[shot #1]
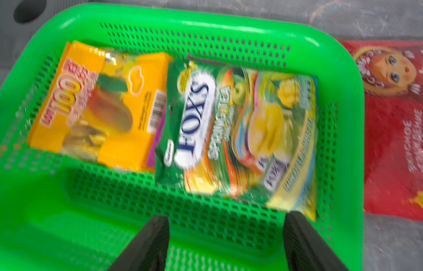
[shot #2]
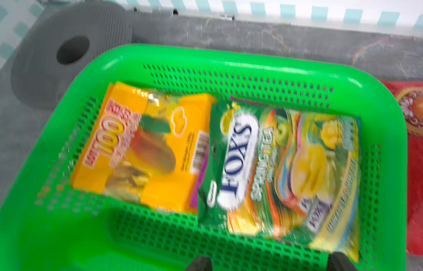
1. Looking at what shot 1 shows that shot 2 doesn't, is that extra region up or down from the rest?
down
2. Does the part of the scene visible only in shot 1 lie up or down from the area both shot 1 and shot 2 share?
down
